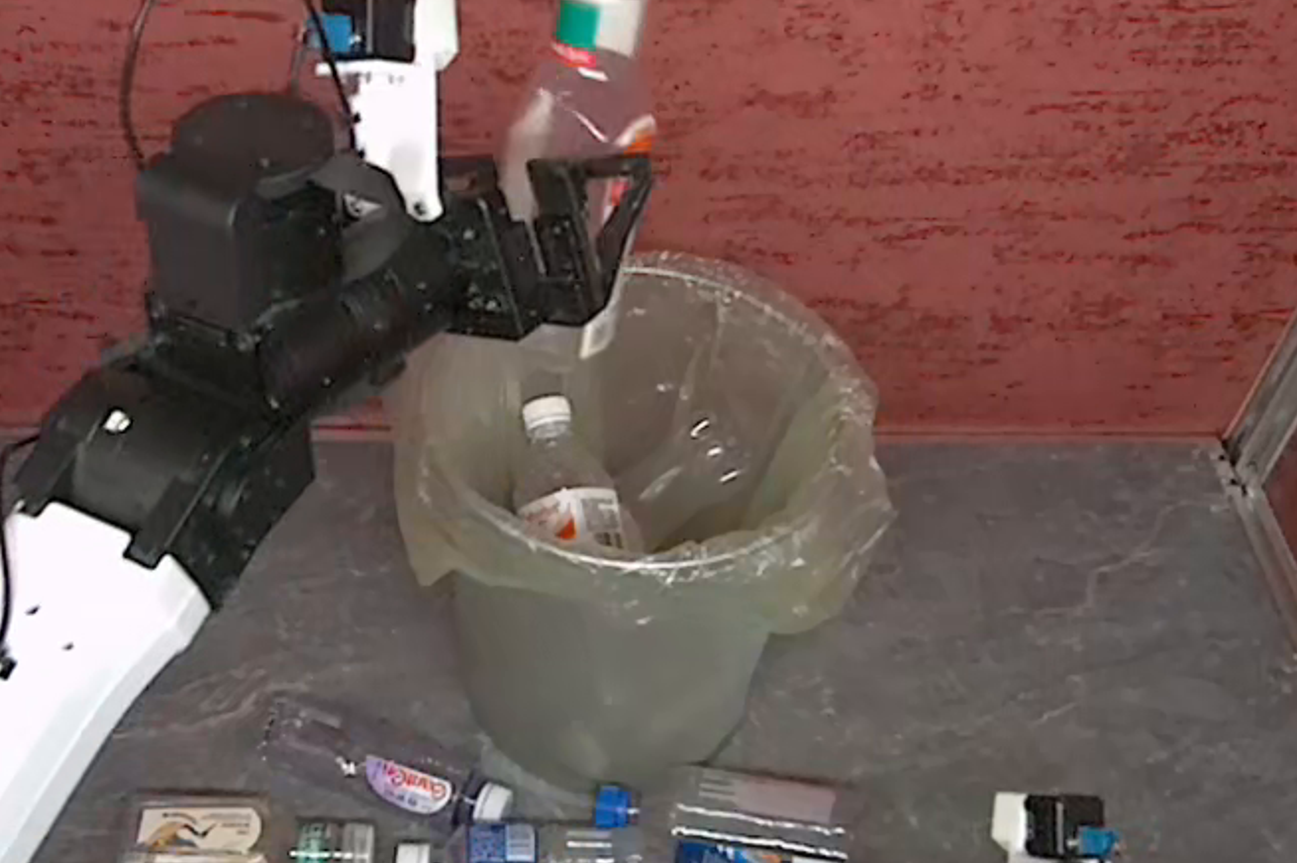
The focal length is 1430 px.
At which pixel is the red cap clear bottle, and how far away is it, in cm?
(692, 458), 97.2 cm
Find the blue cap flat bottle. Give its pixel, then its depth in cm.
(789, 828), 99.6 cm
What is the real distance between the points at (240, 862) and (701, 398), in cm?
44.1
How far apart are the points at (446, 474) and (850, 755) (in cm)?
40.8
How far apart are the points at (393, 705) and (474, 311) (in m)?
0.511
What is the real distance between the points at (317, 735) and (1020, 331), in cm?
65.8
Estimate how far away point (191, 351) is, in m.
0.526
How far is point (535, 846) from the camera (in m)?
0.926
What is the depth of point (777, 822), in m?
1.000
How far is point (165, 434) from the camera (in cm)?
50.2
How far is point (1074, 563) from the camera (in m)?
1.162
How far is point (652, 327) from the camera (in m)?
0.963
